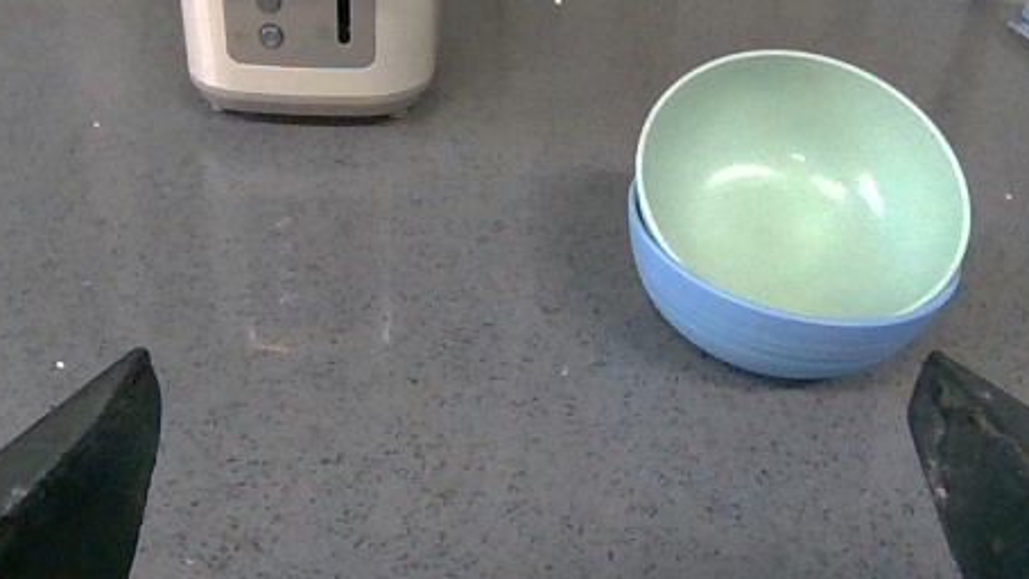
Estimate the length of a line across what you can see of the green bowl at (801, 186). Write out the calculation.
Real span ≈ 13.2 cm
Edges: (639, 142), (968, 224)
Apparent span = √((968 − 639)² + (224 − 142)²) = 339 px
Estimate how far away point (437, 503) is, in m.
0.32
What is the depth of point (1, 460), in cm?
7.9
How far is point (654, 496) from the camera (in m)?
0.32
